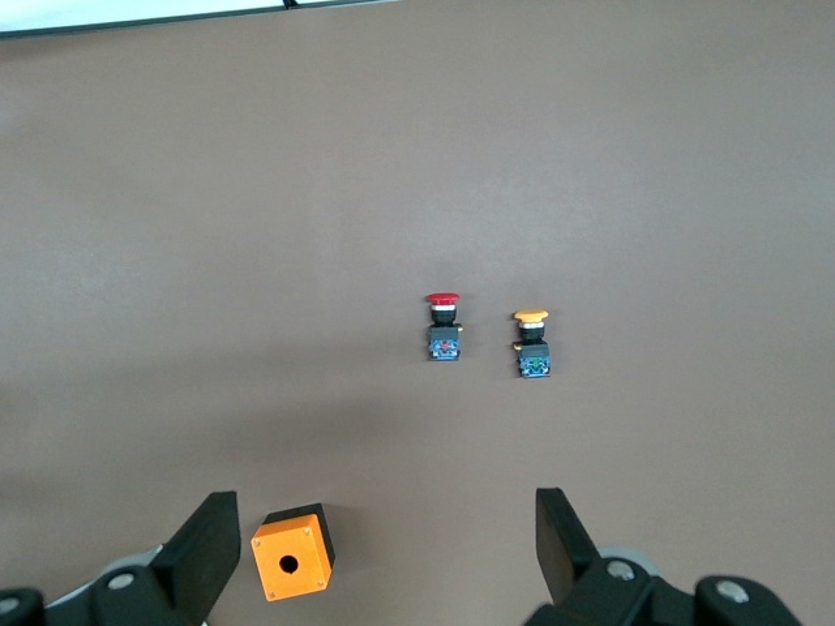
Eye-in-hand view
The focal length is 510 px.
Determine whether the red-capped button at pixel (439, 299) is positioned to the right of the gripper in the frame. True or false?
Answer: true
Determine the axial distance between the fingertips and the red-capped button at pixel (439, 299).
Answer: Along where the gripper points, the separation between its tips and the red-capped button at pixel (439, 299) is 0.430 metres.
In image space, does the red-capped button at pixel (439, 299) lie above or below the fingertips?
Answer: In the 2D image, the red-capped button at pixel (439, 299) is above the fingertips.
